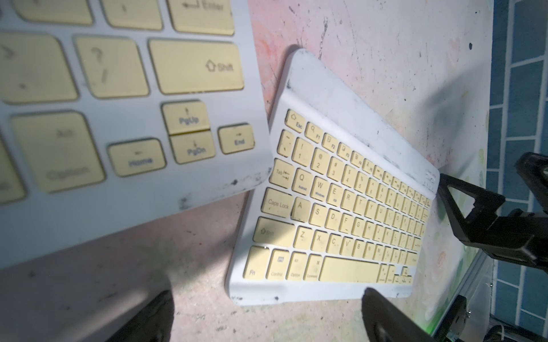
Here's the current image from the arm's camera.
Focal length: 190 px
what correction lines the end effector up with the yellow-keyed keypad at (x=54, y=138)? horizontal and vertical Answer: Left by 6.1 cm, up by 7.4 cm.
